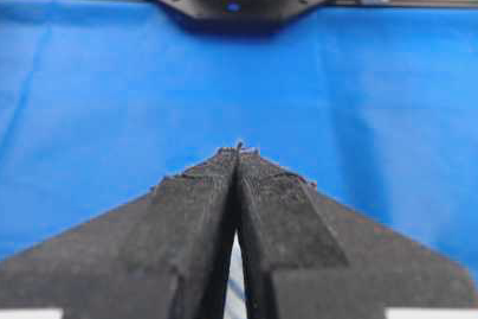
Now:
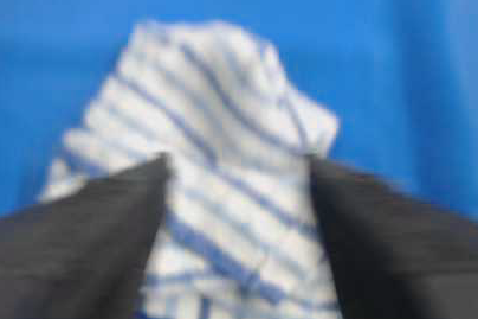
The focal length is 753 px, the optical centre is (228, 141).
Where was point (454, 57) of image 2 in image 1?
hidden
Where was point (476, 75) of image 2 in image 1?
hidden
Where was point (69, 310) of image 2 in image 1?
on the gripper
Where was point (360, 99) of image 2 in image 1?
hidden
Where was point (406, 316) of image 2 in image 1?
on the gripper
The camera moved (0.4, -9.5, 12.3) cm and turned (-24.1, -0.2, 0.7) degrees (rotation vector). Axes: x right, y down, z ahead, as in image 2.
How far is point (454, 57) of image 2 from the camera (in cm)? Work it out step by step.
Match in image 1: hidden, so can't triangulate
Depth ≈ 42.0 cm
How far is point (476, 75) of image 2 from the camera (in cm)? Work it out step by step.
Match in image 1: hidden, so can't triangulate
Depth ≈ 41.3 cm
